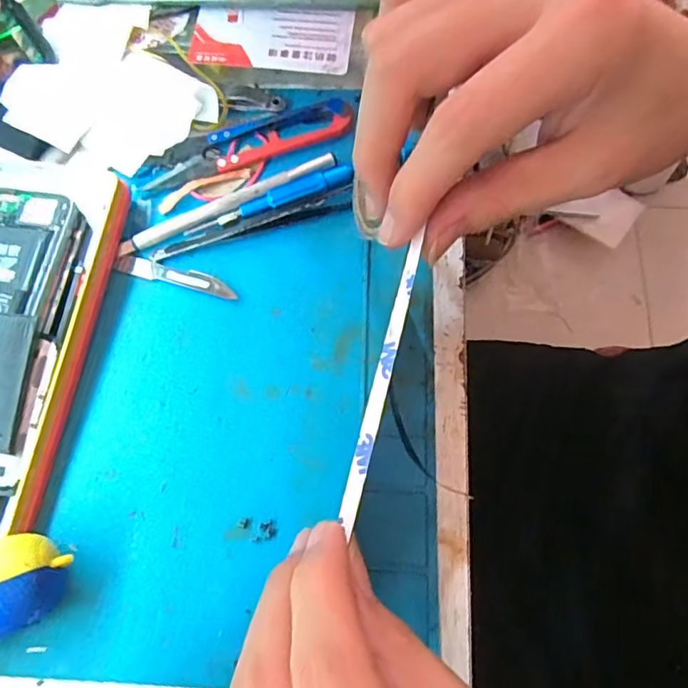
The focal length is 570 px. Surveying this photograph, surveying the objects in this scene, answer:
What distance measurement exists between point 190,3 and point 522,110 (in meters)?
0.23

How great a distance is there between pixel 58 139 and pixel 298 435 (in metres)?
0.20

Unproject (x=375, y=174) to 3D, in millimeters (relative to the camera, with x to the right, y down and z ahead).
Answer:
(11, -59, 196)

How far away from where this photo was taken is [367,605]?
167 mm

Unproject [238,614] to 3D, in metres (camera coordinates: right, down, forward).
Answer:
(-0.043, 0.109, 0.232)

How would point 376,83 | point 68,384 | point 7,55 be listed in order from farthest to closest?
point 7,55, point 68,384, point 376,83

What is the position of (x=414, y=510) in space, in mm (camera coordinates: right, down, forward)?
(30, 71, 244)

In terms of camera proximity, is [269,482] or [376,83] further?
[269,482]

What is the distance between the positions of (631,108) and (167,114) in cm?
22.9

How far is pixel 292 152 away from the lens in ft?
0.99

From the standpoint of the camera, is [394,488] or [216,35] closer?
[394,488]

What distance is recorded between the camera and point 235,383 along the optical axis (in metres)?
0.27

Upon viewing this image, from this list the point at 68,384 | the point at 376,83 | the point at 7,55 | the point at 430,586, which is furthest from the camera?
the point at 7,55

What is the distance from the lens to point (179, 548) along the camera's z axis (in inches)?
9.48

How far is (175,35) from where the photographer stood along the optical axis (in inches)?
11.89

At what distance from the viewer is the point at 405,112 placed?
7.14 inches

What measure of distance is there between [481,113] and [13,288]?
221 mm

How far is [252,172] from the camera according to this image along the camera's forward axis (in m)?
0.30

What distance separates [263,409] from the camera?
26.0cm

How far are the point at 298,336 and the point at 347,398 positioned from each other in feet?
0.13

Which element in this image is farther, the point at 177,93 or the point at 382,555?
the point at 177,93

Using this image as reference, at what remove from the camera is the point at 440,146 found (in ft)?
0.57

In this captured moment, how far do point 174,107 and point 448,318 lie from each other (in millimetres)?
184
